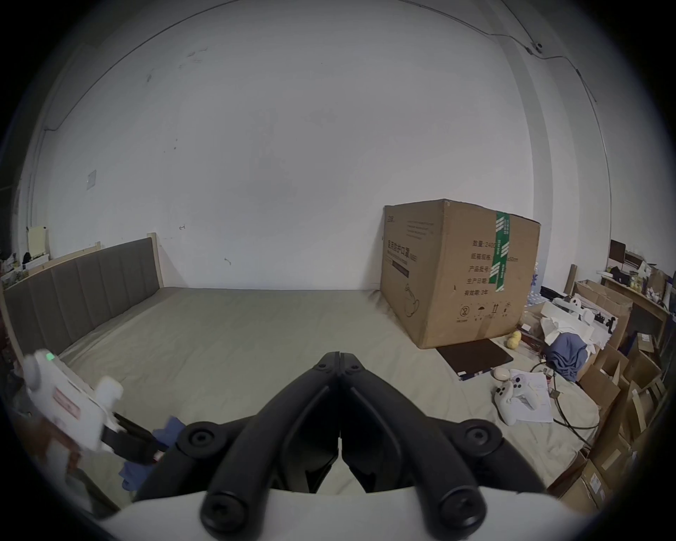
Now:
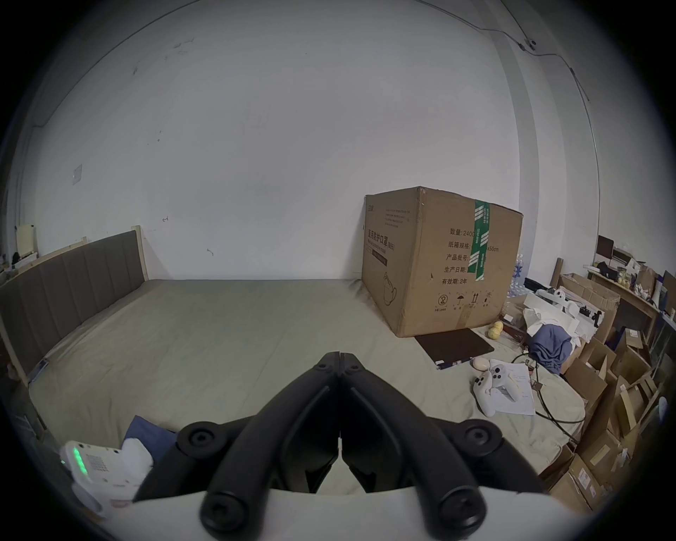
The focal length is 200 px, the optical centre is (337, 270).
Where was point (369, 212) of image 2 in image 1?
[389, 223]
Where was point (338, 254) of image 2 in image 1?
[357, 265]
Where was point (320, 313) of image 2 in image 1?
[342, 325]
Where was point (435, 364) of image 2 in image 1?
[457, 375]
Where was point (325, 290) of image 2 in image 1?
[345, 301]
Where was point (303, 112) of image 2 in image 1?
[321, 122]
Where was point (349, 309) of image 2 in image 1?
[370, 321]
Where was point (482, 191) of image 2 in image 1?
[498, 201]
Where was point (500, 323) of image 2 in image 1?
[518, 333]
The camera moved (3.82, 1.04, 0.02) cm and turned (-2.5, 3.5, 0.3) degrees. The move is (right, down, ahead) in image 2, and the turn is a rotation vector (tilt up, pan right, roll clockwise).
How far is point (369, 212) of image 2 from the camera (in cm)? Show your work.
Match in image 1: (389, 223)
Lens distortion: small
Corrected for the turn = (389, 223) rotated by (2.5, -3.5, -0.3) degrees = (376, 214)
Disparity in x = 376 − 369 = 7 px, too small to triangulate
Depth by eye ≈ 101.1 cm
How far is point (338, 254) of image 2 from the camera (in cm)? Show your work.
Match in image 1: (357, 265)
Lens distortion: small
Corrected for the turn = (357, 265) rotated by (2.5, -3.5, -0.3) degrees = (345, 256)
Disparity in x = 345 − 338 = 7 px, too small to triangulate
Depth by eye ≈ 116.5 cm
